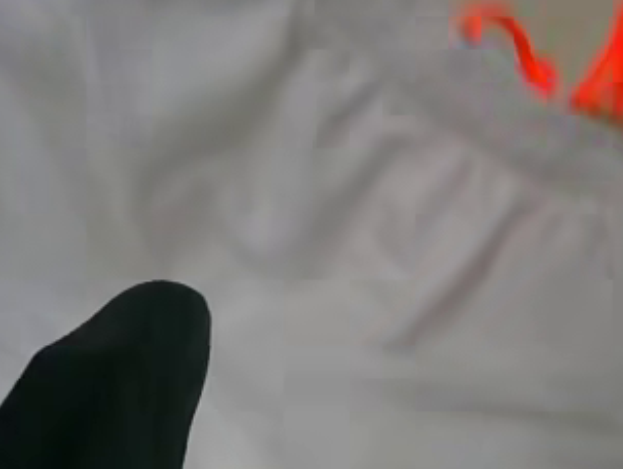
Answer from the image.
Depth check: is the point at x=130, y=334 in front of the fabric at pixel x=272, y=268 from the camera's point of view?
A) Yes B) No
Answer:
A) Yes
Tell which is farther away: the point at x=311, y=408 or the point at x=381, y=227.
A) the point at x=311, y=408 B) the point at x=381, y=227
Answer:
B) the point at x=381, y=227
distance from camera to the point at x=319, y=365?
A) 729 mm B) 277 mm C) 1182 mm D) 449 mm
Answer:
B) 277 mm
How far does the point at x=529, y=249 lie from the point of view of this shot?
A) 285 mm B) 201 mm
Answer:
A) 285 mm
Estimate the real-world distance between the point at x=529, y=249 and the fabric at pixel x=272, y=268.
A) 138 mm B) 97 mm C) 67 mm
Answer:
B) 97 mm
